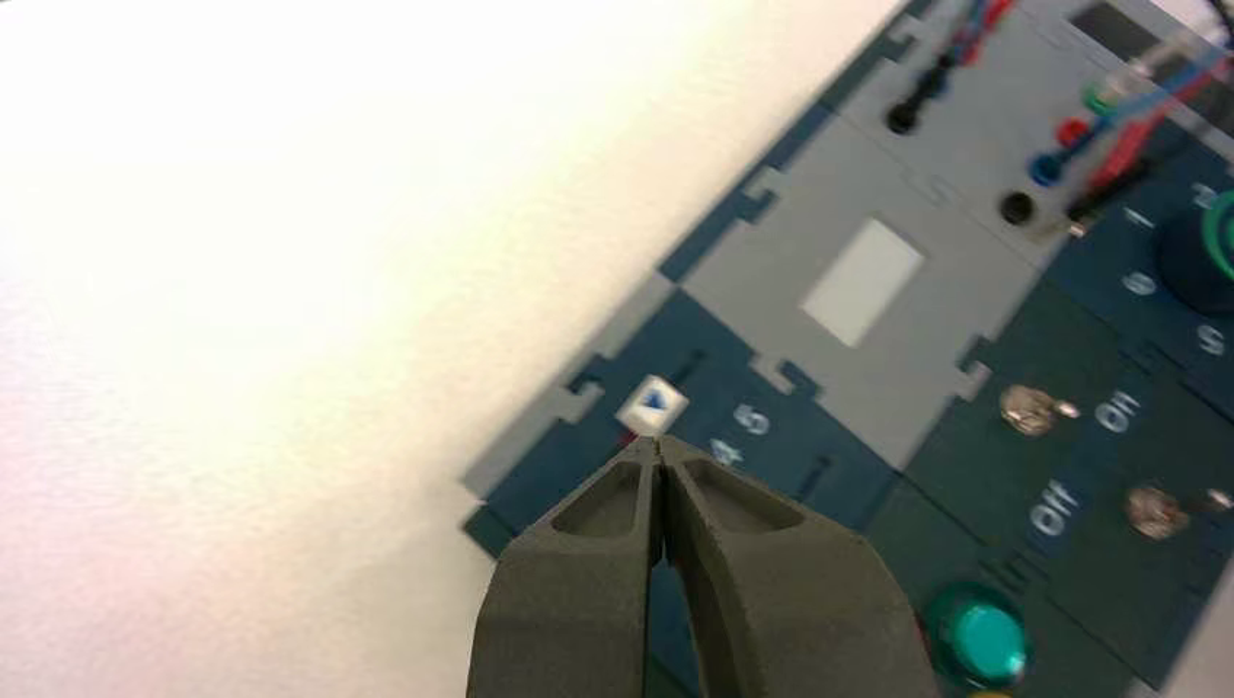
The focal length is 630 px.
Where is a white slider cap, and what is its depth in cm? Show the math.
Position in the image: (652, 403)
Endpoints: (633, 432), (670, 385)
Size in the image = sqrt((670 - 633)**2 + (432 - 385)**2) = 60 px
True size ~ 1.9 cm
Distance = focal length * true size / size in the image = 630 * 1.9 / 60 = 19.9 cm
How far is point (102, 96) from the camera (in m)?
0.309
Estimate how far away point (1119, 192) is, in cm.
21.4
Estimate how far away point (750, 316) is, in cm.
22.5
